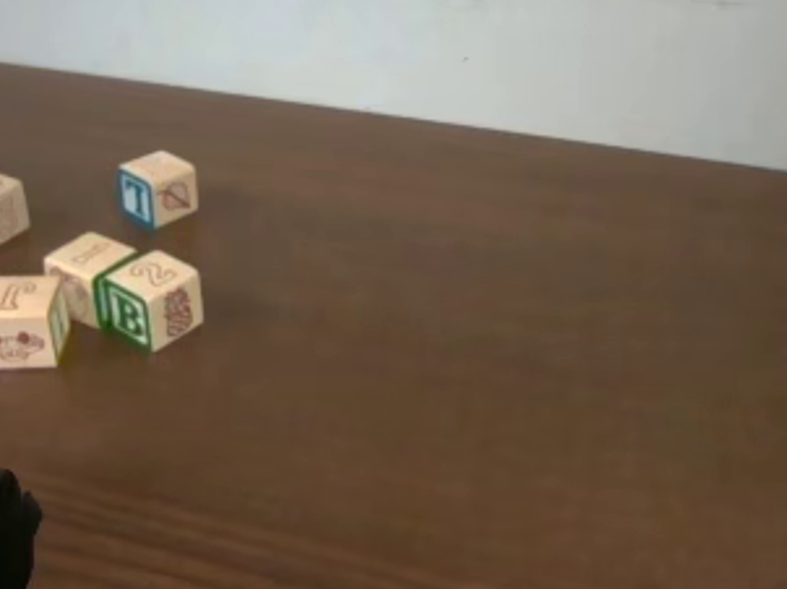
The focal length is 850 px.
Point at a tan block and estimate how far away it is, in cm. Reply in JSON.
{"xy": [19, 316], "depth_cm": 35.3}
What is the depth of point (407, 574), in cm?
29.1
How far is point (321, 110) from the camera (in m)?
0.647
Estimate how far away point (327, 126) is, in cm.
62.3
